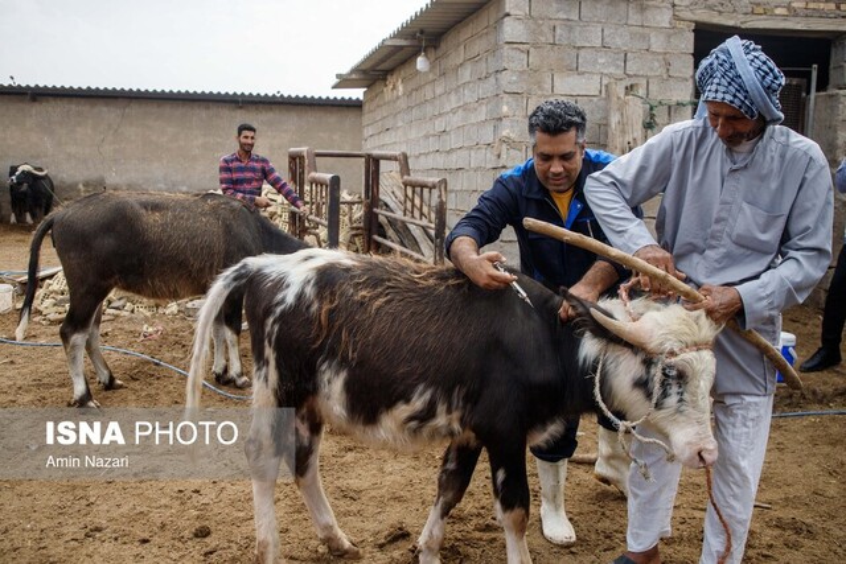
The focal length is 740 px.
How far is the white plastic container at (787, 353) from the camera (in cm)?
518.0
